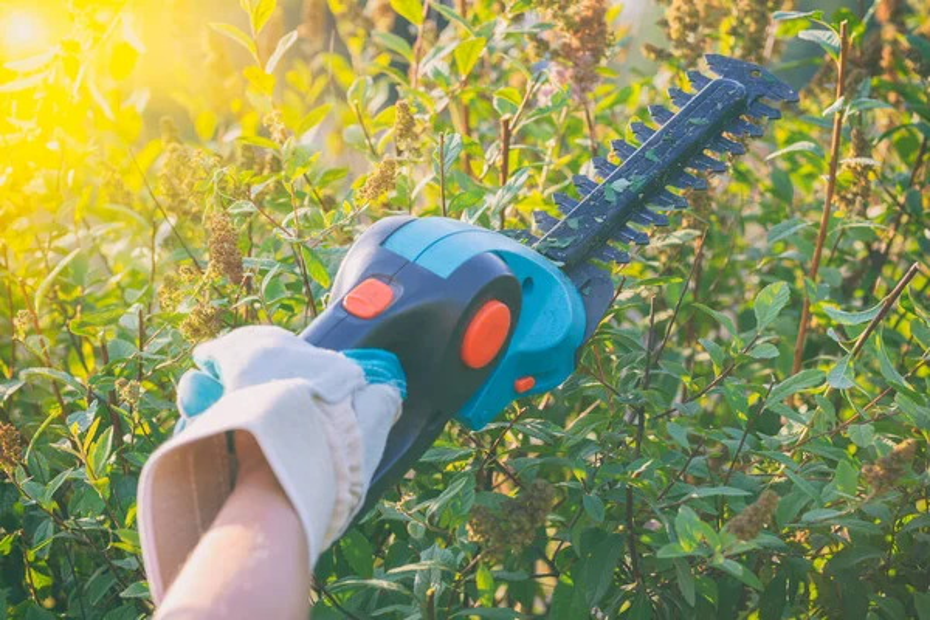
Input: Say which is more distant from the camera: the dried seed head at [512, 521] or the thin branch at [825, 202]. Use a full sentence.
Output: In terms of distance to the camera, between the dried seed head at [512, 521] and the thin branch at [825, 202] the larger belongs to the thin branch.
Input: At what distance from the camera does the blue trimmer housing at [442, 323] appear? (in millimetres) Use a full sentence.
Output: The estimated depth of the blue trimmer housing at [442, 323] from the camera is 837 millimetres.
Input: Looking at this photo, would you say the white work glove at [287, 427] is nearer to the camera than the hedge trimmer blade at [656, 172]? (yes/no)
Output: yes
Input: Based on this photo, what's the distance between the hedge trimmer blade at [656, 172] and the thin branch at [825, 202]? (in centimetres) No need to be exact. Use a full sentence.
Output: The real-world distance between the hedge trimmer blade at [656, 172] and the thin branch at [825, 202] is approximately 24 centimetres.
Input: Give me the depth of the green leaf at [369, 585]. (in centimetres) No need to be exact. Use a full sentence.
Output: From where the picture was taken, the green leaf at [369, 585] is about 93 centimetres away.
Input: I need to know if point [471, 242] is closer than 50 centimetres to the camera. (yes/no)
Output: no
